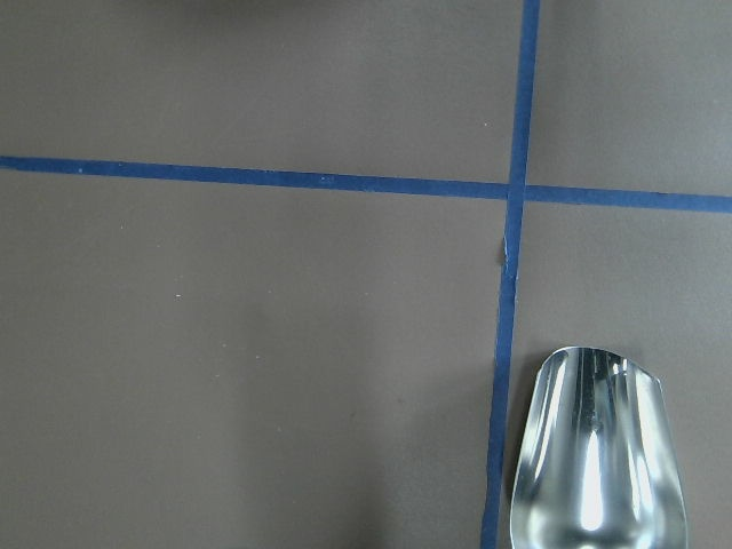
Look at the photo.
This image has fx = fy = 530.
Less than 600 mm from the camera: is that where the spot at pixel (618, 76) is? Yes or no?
Yes.

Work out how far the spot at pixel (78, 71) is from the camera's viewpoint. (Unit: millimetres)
~352 mm.

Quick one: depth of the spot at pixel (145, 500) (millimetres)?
~354 mm.

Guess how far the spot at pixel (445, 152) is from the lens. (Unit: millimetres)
~334 mm.

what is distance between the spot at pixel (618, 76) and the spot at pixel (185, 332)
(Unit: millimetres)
~318 mm.

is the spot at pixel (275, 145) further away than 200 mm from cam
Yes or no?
Yes.

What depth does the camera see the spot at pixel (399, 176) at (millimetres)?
~336 mm.

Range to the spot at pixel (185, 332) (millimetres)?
~350 mm.

